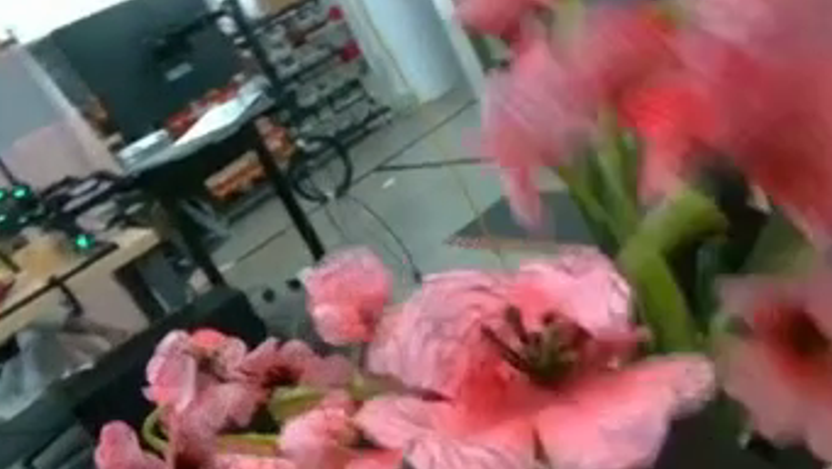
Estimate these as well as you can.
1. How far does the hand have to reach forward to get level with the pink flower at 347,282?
0.098 m.
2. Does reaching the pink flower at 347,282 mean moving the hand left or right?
Left.
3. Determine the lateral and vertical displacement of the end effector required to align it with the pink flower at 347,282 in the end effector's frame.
0.047 m left, 0.021 m down.
